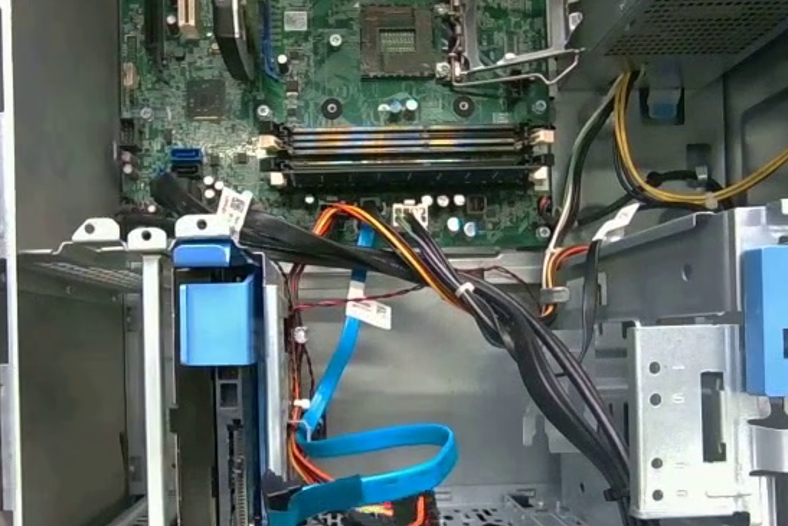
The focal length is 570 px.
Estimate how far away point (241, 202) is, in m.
0.249
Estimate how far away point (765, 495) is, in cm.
18.0
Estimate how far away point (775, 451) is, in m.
0.175
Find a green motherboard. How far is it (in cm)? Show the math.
Pixel: (346, 54)
Endpoints: (123, 115), (549, 115)
Apparent size = 549 - 123 = 426 px
Actual size: about 24.2 cm
Distance = focal length * actual size / apparent size = 570 * 24.2 / 426 = 32.4 cm
